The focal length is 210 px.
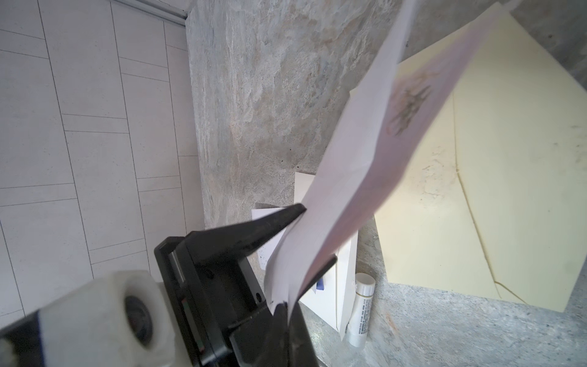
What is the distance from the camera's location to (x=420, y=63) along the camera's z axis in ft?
0.649

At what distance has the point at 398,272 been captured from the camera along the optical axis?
0.239m

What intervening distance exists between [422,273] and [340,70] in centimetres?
24.4

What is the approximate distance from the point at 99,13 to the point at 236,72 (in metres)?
0.423

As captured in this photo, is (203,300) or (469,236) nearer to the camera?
(203,300)

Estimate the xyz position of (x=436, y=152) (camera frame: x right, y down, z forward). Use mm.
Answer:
(147, -40, 196)

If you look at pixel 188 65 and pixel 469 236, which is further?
pixel 188 65

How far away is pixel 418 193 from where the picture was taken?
0.212 metres

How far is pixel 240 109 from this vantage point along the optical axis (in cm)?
44.2

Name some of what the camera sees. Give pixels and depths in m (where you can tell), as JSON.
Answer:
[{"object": "paper", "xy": [365, 158]}, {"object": "small white tube", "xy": [360, 311], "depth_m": 0.261}]

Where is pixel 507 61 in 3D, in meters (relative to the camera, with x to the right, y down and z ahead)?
(0.171, -0.098, 0.158)

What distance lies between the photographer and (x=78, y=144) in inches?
21.01

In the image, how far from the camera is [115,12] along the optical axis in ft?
1.783

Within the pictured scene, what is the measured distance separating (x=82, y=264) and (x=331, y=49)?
769 mm

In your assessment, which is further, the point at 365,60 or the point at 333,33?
the point at 333,33

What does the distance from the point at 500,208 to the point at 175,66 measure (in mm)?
802

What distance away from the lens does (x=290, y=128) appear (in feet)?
1.116

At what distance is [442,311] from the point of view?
21.3cm
